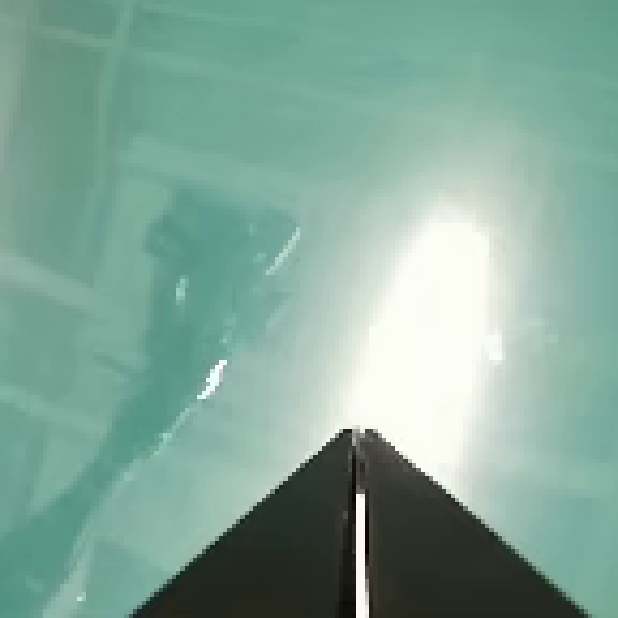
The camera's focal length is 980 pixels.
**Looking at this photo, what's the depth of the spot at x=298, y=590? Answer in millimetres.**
I'd say 109 millimetres.

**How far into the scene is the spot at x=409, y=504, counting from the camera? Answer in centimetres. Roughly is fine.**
14 centimetres from the camera.

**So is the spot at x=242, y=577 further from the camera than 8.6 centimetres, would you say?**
yes

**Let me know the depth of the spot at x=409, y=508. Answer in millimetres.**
That's 135 millimetres.

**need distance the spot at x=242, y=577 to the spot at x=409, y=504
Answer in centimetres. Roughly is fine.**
Approximately 3 centimetres.

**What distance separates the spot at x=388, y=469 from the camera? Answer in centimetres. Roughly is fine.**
Its depth is about 15 centimetres.

